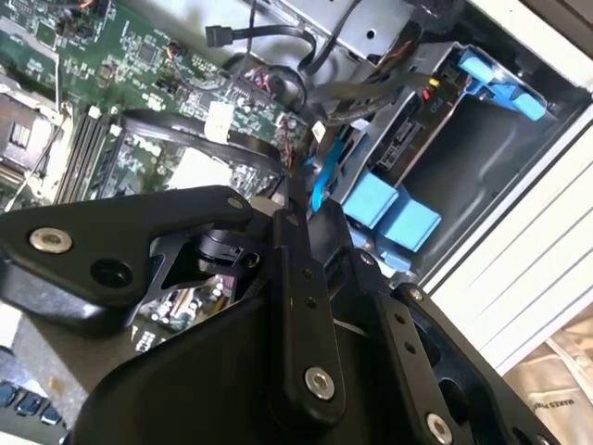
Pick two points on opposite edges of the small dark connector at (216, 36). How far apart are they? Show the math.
Physical span ≈ 1.8 cm
Edge pixels: (207, 36), (232, 36)
Apparent span = 232 - 207 = 25 px
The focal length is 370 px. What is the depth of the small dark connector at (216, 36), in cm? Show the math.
Distance from the camera = focal length × physical span / apparent span = 370 × 1.8 / 25 = 26.6 cm
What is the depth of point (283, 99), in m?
0.311
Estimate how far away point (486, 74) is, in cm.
16.8
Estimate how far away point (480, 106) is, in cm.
25.9
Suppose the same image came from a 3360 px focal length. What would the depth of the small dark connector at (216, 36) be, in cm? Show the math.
Distance from the camera = focal length × physical span / apparent span = 3360 × 1.8 / 25 = 241.9 cm
